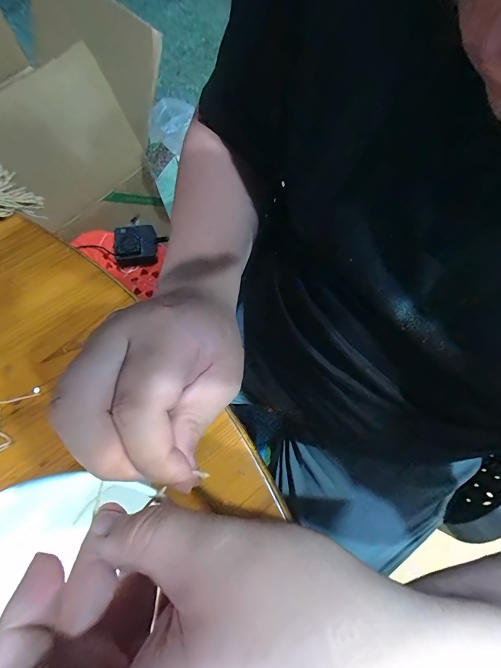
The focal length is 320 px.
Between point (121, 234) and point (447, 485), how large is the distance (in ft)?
2.180

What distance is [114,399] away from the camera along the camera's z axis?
135 millimetres

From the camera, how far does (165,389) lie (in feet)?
0.452

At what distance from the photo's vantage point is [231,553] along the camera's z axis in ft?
0.336

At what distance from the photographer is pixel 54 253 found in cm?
33.9

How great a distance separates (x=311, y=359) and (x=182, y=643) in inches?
9.86

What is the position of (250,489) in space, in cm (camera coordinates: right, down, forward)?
(0.0, 13.4, 27.6)

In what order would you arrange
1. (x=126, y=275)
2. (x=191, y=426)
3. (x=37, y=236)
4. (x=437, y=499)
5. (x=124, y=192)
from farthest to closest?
(x=124, y=192), (x=126, y=275), (x=437, y=499), (x=37, y=236), (x=191, y=426)

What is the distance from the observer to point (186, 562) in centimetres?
10.3

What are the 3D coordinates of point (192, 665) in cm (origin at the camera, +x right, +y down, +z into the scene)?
(-1.5, 8.4, 8.1)

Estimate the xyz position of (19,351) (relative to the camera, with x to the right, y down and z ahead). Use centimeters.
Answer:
(-22.4, 1.7, 31.0)

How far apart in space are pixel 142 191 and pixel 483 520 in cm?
88.9

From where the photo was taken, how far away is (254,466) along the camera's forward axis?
283 mm

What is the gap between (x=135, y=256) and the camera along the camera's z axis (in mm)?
620

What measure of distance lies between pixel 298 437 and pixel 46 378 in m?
0.339

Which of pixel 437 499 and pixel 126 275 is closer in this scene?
pixel 437 499

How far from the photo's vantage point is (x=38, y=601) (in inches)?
4.33

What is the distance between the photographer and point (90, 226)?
0.743 meters

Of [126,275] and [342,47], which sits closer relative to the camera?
[342,47]

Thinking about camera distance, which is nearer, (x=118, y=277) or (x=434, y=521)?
(x=434, y=521)

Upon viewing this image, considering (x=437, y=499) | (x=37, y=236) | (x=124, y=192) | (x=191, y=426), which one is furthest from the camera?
(x=124, y=192)

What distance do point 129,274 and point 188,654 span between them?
0.641 metres
